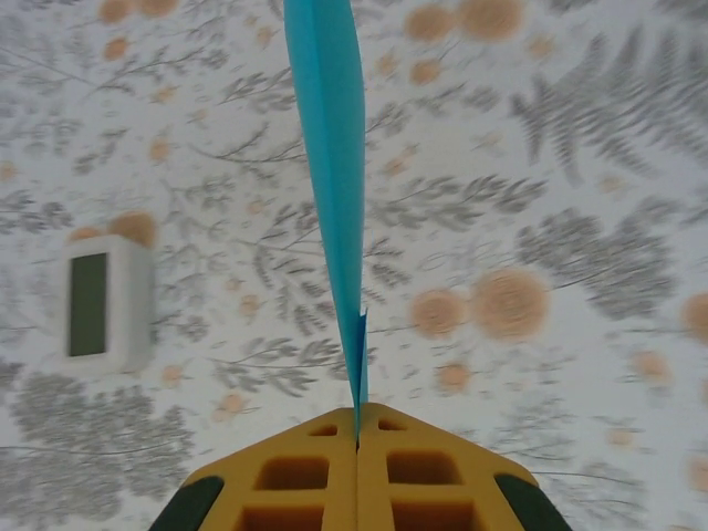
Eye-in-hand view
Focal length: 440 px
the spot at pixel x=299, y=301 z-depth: 28.0 cm.
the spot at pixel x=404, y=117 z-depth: 29.0 cm.
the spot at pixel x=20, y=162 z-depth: 35.1 cm.
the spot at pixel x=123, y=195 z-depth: 32.4 cm.
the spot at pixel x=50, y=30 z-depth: 37.2 cm.
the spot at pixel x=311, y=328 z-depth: 27.6 cm.
